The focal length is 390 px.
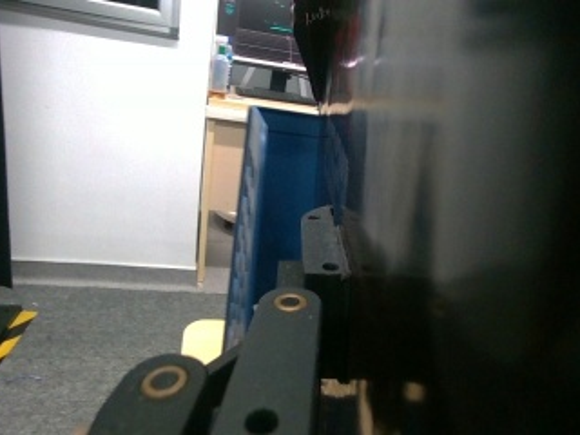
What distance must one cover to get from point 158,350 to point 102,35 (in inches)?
39.10

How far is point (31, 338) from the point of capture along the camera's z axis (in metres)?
1.213

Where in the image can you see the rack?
(274, 209)

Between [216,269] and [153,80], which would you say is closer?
[153,80]

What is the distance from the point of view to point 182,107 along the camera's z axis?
1.341 metres

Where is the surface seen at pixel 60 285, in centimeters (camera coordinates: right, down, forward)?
(-85.0, 25.3, 147.8)

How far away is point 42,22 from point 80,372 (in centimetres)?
103.0

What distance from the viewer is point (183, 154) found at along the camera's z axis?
1.401 m

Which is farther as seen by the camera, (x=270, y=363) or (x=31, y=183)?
(x=31, y=183)

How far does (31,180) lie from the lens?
134.8 centimetres

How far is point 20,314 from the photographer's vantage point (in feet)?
4.264

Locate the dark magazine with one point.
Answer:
(461, 225)

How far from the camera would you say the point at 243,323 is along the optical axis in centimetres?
19.9

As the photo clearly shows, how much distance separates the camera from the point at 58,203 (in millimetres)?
1394

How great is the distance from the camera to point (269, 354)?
2.46 inches

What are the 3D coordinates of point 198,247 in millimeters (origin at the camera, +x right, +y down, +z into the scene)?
(-356, 117, 1549)

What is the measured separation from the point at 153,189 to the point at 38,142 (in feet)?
1.255

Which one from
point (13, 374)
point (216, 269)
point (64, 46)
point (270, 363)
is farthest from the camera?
point (216, 269)

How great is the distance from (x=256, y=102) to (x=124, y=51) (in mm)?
476
